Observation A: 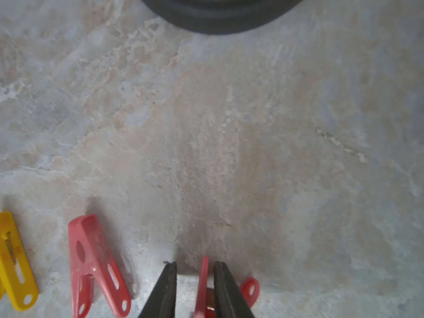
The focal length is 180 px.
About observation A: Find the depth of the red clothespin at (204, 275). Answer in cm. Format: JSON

{"value_cm": 8.9}

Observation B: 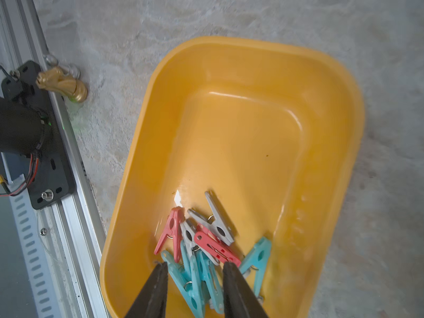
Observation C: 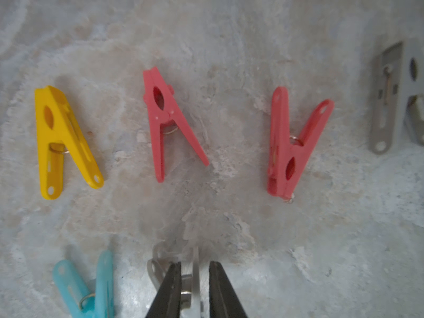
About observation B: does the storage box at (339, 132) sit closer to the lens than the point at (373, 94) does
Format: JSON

{"value": true}

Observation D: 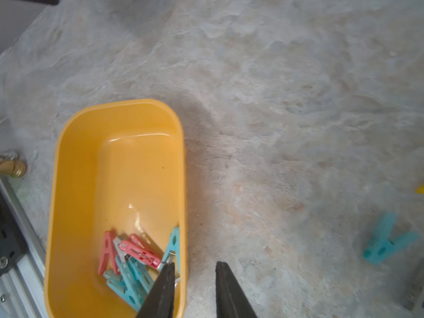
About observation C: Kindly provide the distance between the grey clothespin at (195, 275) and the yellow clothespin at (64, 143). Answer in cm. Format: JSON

{"value_cm": 10.2}

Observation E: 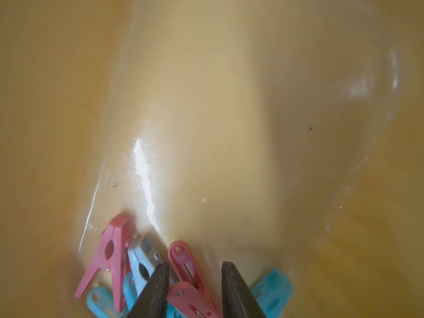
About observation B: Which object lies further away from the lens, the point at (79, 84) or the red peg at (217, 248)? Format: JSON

{"value": "point at (79, 84)"}

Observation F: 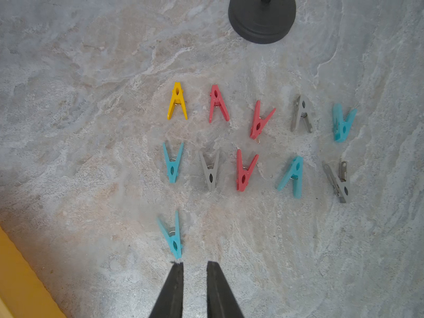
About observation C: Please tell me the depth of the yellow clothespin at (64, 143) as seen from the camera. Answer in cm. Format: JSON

{"value_cm": 9.2}

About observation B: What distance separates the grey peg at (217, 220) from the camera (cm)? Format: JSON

{"value_cm": 18.6}

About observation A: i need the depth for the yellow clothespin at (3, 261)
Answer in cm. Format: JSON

{"value_cm": 8.8}

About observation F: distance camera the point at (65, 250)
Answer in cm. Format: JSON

{"value_cm": 21.4}

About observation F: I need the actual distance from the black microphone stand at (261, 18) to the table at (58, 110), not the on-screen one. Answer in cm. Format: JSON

{"value_cm": 34.9}

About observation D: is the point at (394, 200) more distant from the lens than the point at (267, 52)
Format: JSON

{"value": false}

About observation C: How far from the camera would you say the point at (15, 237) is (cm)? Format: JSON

{"value_cm": 9.6}

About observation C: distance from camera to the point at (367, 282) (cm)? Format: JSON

{"value_cm": 11.9}

